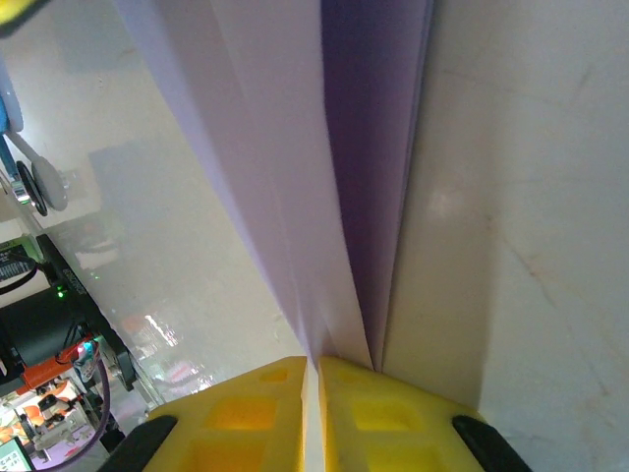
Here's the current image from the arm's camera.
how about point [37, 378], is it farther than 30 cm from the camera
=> Yes
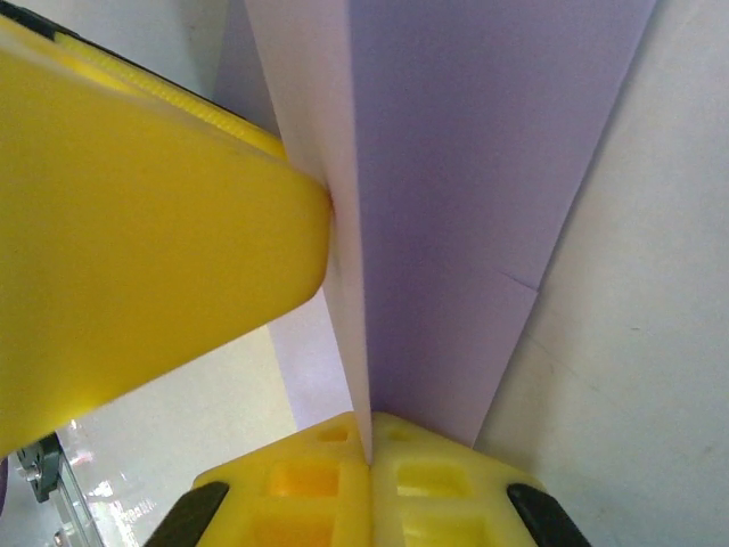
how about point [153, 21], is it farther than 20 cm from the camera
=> No
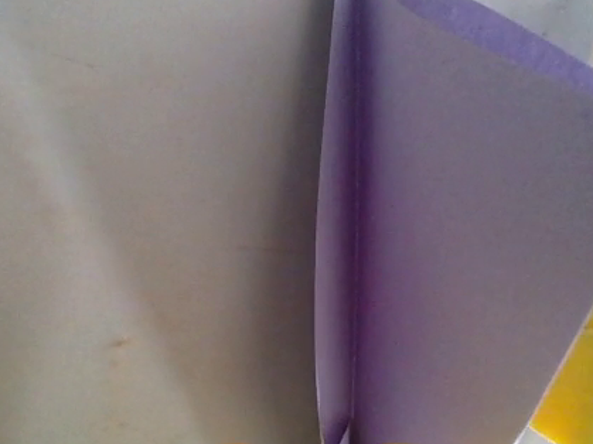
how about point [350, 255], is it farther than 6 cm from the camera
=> Yes
